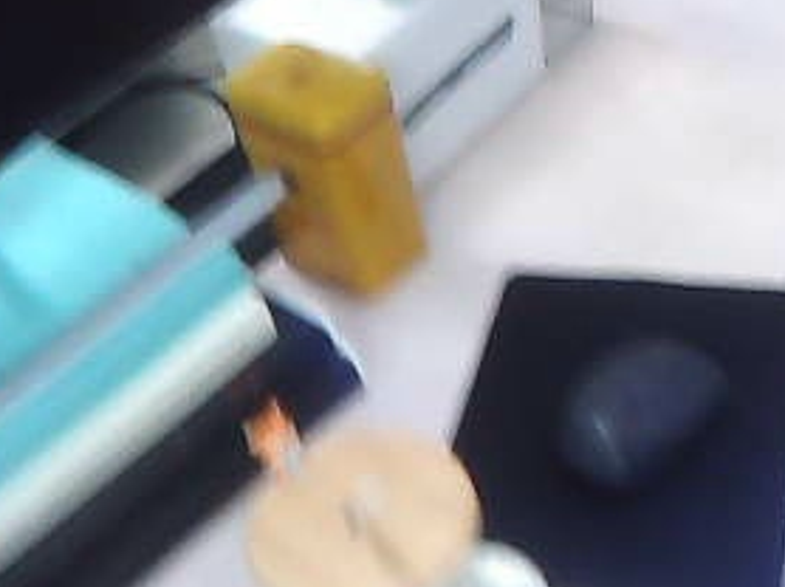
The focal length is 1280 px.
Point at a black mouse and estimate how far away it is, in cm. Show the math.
Pixel: (639, 399)
Edge pixels: (588, 362), (676, 450)
Span in the image = sqrt((676 - 588)**2 + (450 - 362)**2) = 124 px
Actual span ~ 6.6 cm
Distance from the camera = focal length * actual span / span in the image = 1280 * 6.6 / 124 = 68.1 cm
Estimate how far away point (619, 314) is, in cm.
72.1
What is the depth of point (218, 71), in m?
0.871
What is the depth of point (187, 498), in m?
0.662
